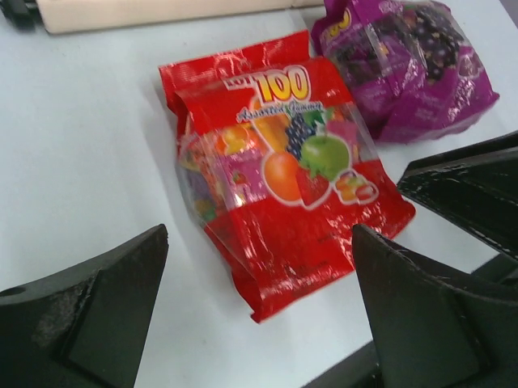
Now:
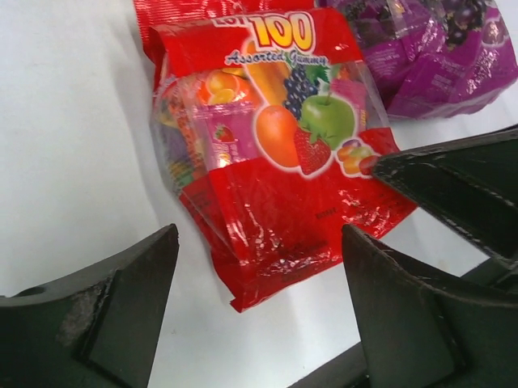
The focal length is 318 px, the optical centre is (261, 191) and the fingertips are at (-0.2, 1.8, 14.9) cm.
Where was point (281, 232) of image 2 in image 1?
[288, 256]
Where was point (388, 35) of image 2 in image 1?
[375, 74]
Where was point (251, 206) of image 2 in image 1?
[263, 236]
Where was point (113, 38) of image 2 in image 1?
[142, 96]
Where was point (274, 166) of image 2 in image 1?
[280, 202]
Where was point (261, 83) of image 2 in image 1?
[267, 134]
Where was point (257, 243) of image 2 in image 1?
[269, 266]
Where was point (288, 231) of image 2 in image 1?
[294, 255]
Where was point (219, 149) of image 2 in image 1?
[236, 191]
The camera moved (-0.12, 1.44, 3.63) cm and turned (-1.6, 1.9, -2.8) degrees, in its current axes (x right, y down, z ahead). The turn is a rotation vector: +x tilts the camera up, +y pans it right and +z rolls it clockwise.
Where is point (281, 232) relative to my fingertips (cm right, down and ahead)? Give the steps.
Match in image 1: (288, 256)
Lens distortion: small
With the camera's turn undone = (288, 256) rotated by (1.6, -1.9, 2.8) degrees = (274, 248)
Disparity in y = 248 - 232 = 16 px
Pixels from centre = 248 - 191 = 57 px
Depth = (focal length · move down - pixels from centre · move ahead) / disparity = (318 · 1.44 - 57 · 3.63) / 16 = (457.92 - 206.91) / 16 = 251.01 / 16 = 15.7 cm
Right of the camera = (x - centre x) · depth / focal length = (281 - 261) · 15.7 / 318 = 1.0 cm
Down from the camera = (y - centre y) · depth / focal length = (232 - 191) · 15.7 / 318 = 2.0 cm
Offset = (right, down, depth) - fingertips = (1.0, 2.0, 15.7) - (-0.2, 1.8, 14.9) = (1.2, 0.2, 0.8) cm
If I closed now, would that point be between the fingertips? yes
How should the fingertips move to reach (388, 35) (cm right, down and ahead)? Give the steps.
Match in image 1: (375, 74)
Lens distortion: small
With the camera's turn undone = (375, 74) rotated by (1.6, -1.9, 2.8) degrees = (370, 71)
Disparity in y = 71 - 35 = 36 px
Pixels from centre = 71 - 191 = -120 px
Depth = (focal length · move down - pixels from centre · move ahead) / disparity = (318 · 1.44 - (-120) · 3.63) / 36 = (457.92 - (-435.6)) / 36 = 893.52 / 36 = 24.8 cm
Right of the camera ≈ 10.1 cm
Down from the camera ≈ -12.3 cm
Offset = (right, down, depth) - fingertips = (10.1, -12.3, 24.8) - (-0.2, 1.8, 14.9) = (10.3, -14.1, 9.9) cm
If I closed now, would that point be between the fingertips? no
